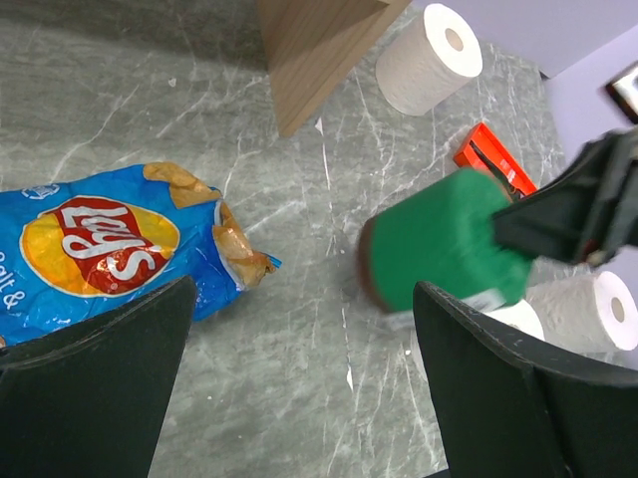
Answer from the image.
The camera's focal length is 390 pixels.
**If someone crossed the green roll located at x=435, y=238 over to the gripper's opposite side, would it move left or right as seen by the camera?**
Left.

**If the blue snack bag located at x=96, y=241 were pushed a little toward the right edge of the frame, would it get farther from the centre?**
No.

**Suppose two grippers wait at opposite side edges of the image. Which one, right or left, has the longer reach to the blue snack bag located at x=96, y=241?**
Right.

